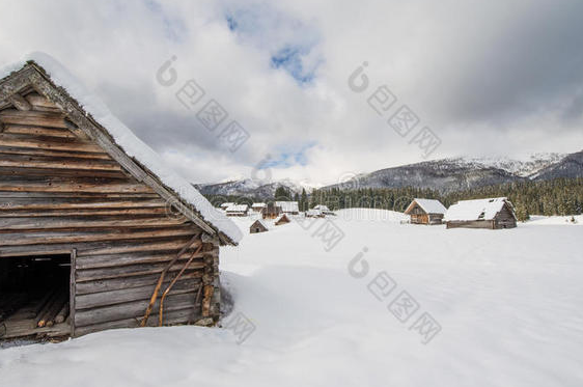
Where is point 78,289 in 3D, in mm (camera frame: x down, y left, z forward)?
(2013, 4436, 5399)

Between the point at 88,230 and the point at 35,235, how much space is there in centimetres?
84

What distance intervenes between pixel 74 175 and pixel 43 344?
324 cm

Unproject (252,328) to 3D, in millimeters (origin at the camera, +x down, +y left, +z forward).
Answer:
(3485, 1007, 6630)

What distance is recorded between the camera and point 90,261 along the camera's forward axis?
5.51m

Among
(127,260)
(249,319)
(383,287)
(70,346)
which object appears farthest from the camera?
(383,287)

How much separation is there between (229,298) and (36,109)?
652 centimetres

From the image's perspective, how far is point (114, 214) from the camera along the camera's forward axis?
5.67m

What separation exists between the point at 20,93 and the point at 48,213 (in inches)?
90.4

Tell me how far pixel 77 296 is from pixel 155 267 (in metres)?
1.49

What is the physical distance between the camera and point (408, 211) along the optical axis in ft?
190

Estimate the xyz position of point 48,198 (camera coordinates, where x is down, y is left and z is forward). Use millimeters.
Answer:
(112, 4925, 5286)

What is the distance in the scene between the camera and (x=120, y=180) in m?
5.72

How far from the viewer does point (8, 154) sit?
501 cm

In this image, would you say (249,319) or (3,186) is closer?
(3,186)

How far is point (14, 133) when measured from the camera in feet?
16.5

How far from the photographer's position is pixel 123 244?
577 cm

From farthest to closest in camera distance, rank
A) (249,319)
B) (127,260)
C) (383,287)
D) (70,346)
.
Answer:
(383,287)
(249,319)
(127,260)
(70,346)

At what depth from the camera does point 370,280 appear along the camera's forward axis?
1207 centimetres

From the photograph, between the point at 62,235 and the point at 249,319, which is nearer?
the point at 62,235

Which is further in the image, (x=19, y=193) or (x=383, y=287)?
(x=383, y=287)

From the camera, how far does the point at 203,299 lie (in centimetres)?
640

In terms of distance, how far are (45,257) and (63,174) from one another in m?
9.68
